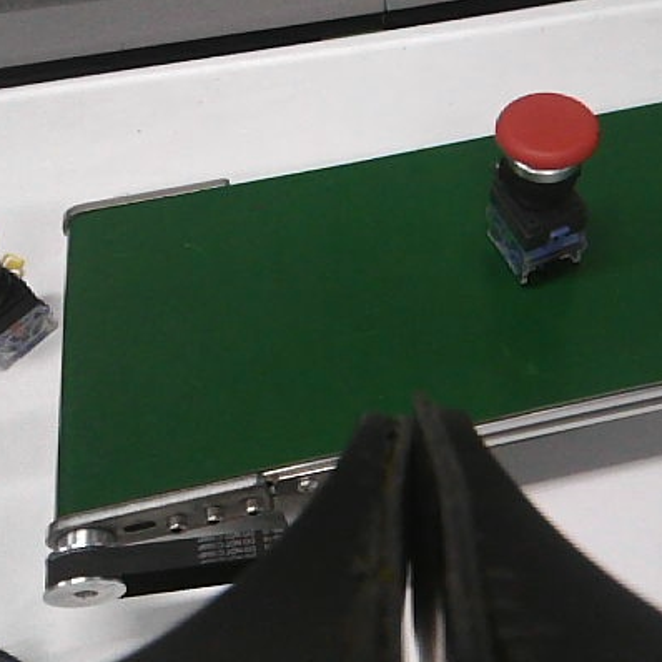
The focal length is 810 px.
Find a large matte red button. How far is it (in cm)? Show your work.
Pixel: (548, 132)
Endpoints: (496, 131), (597, 131)
Size in the image = 597 − 496 = 101 px
True size ≈ 3.7 cm
Depth = focal length × true size / size in the image = 810 × 3.7 / 101 = 29.7 cm
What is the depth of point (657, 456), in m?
0.376
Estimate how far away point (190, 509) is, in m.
0.303
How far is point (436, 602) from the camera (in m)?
0.092
